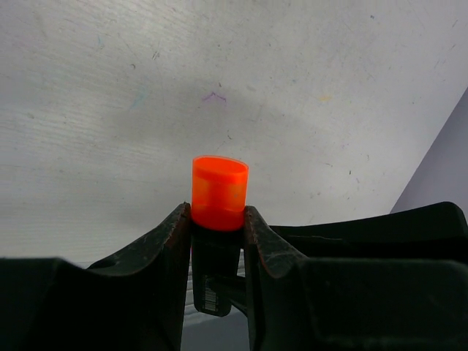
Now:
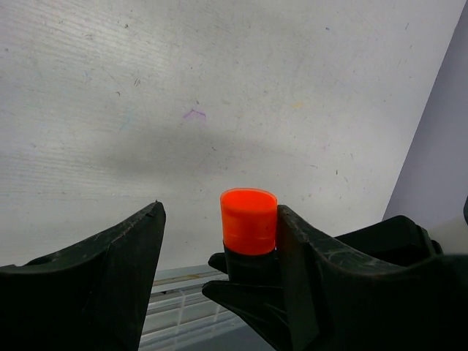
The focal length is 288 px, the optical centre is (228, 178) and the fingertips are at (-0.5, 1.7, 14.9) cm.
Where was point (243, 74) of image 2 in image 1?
[274, 59]
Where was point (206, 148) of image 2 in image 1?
[222, 136]
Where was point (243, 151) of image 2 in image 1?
[259, 143]
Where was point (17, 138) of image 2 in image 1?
[13, 106]
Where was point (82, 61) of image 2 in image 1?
[95, 23]
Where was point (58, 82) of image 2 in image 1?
[65, 45]
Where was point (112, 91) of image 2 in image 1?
[127, 63]
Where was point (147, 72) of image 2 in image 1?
[168, 45]
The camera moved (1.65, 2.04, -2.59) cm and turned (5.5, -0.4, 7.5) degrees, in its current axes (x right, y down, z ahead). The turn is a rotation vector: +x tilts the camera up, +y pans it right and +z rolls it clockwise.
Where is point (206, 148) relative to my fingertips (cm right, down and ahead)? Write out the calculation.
In image 1: (222, 136)
Lens distortion: small
Corrected for the turn = (222, 136) rotated by (-5.5, 0.4, -7.5) degrees = (220, 165)
Parallax in y = 165 - 148 = 17 px
Pixels from centre = 165 - 178 = -13 px
Depth = (focal length * move down - pixels from centre * move ahead) / parallax = (288 * 2.04 - (-13) * (-2.59)) / 17 = (587.52 - 33.67) / 17 = 553.85 / 17 = 32.6 cm
Right of the camera = (x - centre x) * depth / focal length = (206 - 228) * 32.6 / 288 = -2.5 cm
Down from the camera = (y - centre y) * depth / focal length = (148 - 178) * 32.6 / 288 = -3.4 cm
From the fingertips = (right, down, depth) - fingertips = (-2.5, -3.4, 32.6) - (-0.5, 1.7, 14.9) = (-2.0, -5.1, 17.7) cm
Between the fingers? no
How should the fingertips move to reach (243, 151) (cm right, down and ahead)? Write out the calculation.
In image 1: (259, 143)
Lens distortion: small
Corrected for the turn = (259, 143) rotated by (-5.5, 0.4, -7.5) degrees = (258, 167)
Parallax in y = 167 - 151 = 16 px
Pixels from centre = 167 - 178 = -11 px
Depth = (focal length * move down - pixels from centre * move ahead) / parallax = (288 * 2.04 - (-11) * (-2.59)) / 16 = (587.52 - 28.49) / 16 = 559.03 / 16 = 34.9 cm
Right of the camera = (x - centre x) * depth / focal length = (243 - 228) * 34.9 / 288 = 1.8 cm
Down from the camera = (y - centre y) * depth / focal length = (151 - 178) * 34.9 / 288 = -3.3 cm
From the fingertips = (right, down, depth) - fingertips = (1.8, -3.3, 34.9) - (-0.5, 1.7, 14.9) = (2.3, -5.0, 20.0) cm
Between the fingers? no
